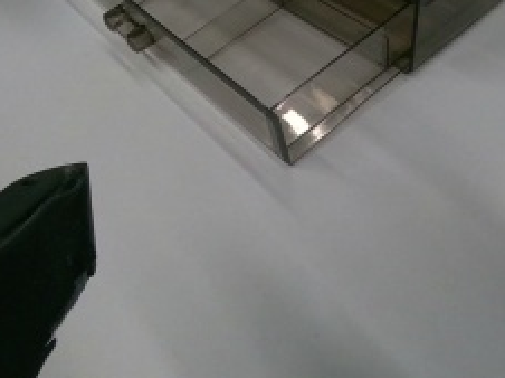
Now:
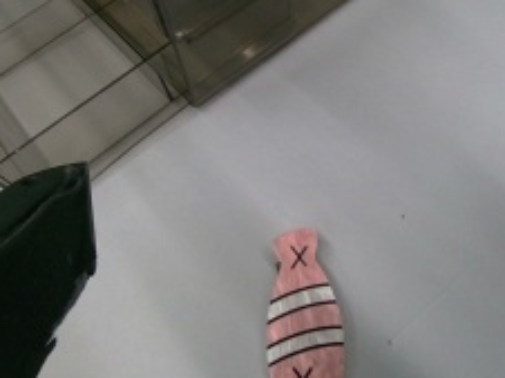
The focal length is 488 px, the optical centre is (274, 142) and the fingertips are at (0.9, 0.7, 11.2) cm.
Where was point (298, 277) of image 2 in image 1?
out of view
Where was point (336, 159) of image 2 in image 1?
out of view
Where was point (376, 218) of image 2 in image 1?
out of view
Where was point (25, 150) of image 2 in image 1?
[283, 105]
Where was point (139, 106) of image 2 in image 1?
[359, 73]
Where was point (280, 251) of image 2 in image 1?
out of view
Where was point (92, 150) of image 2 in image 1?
[327, 108]
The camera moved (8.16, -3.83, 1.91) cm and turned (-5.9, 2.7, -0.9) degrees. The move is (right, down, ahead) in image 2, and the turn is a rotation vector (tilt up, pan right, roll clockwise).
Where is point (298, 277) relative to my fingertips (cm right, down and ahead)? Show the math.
In image 1: out of view, so can't triangulate
Depth ≈ 15.3 cm
Right of the camera = (x − centre x) × depth ÷ focal length = (298 − 274) × 15.3 ÷ 488 = 0.8 cm
Down from the camera = (y − centre y) × depth ÷ focal length = (277 − 142) × 15.3 ÷ 488 = 4.2 cm
From the fingertips = (right, down, depth) − fingertips = (0.8, 4.2, 15.3) − (0.9, 0.7, 11.2) = (-0.1, 3.5, 4.1) cm
If I closed now, would that point be between the fingertips? no
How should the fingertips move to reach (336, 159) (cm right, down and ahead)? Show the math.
In image 1: out of view, so can't triangulate
Depth ≈ 18.1 cm
Right of the camera = (x − centre x) × depth ÷ focal length = (336 − 274) × 18.1 ÷ 488 = 2.3 cm
Down from the camera = (y − centre y) × depth ÷ focal length = (159 − 142) × 18.1 ÷ 488 = 0.6 cm
From the fingertips = (right, down, depth) − fingertips = (2.3, 0.6, 18.1) − (0.9, 0.7, 11.2) = (1.4, -0.1, 6.9) cm
If I closed now, would that point be between the fingertips? no
